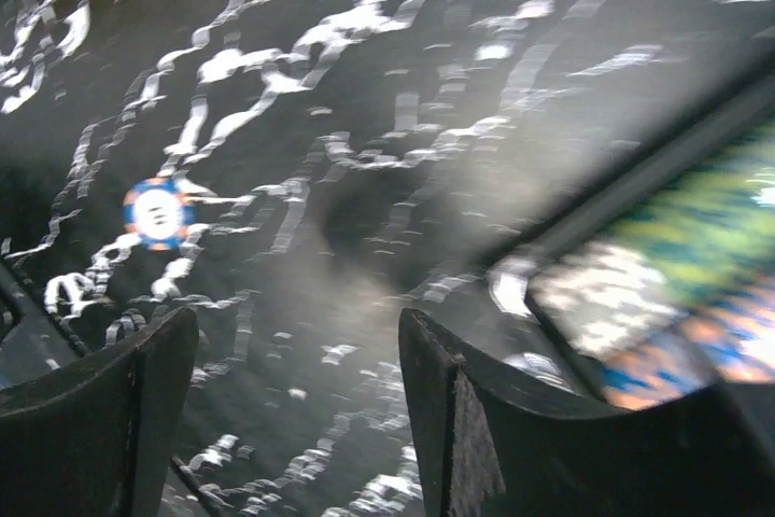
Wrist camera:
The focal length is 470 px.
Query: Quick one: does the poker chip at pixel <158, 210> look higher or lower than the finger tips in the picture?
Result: In the picture, the poker chip at pixel <158, 210> appears higher than the finger tips.
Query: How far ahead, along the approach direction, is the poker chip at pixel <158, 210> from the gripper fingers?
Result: I'd say 0.109 meters.
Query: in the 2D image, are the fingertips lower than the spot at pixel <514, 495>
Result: Nope.
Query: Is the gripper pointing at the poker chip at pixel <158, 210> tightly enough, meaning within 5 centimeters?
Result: Nope.
